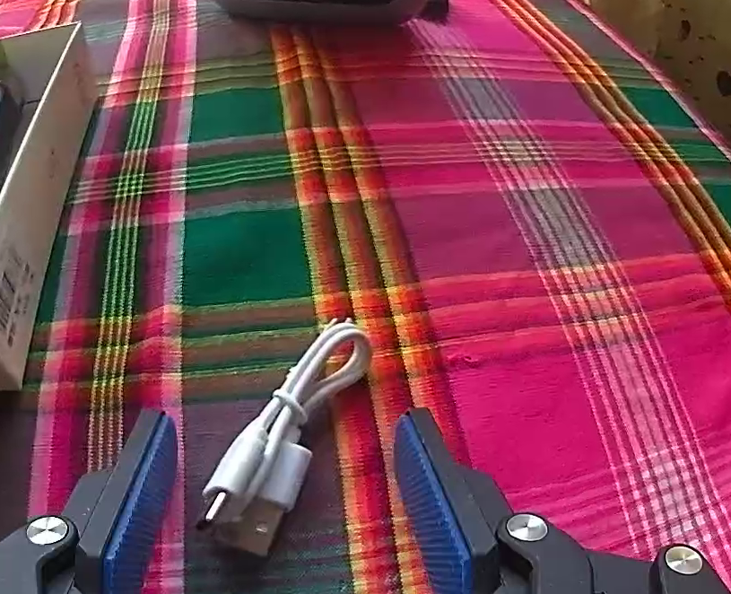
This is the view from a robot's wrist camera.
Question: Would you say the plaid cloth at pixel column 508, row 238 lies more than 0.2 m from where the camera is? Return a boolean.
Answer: false

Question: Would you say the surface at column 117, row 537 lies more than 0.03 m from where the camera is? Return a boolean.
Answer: true

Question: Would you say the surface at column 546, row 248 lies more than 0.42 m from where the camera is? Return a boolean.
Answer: false

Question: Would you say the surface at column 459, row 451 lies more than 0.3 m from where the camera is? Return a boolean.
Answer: false

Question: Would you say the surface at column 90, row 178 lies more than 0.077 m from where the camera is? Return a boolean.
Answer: true

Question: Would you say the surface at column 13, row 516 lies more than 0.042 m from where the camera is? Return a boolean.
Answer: true

